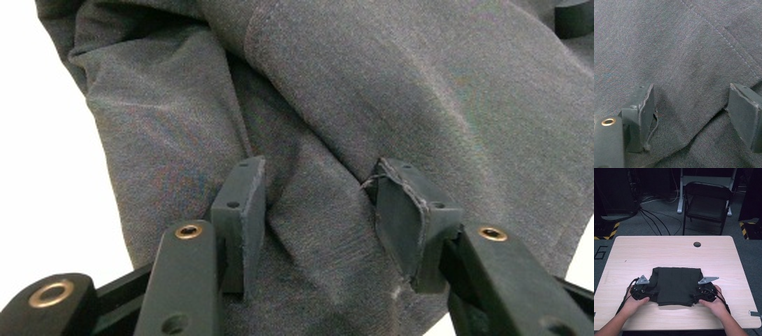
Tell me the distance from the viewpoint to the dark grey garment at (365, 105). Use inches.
4 inches
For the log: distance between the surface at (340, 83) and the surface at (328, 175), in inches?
1 inch
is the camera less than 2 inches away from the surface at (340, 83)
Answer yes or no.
No
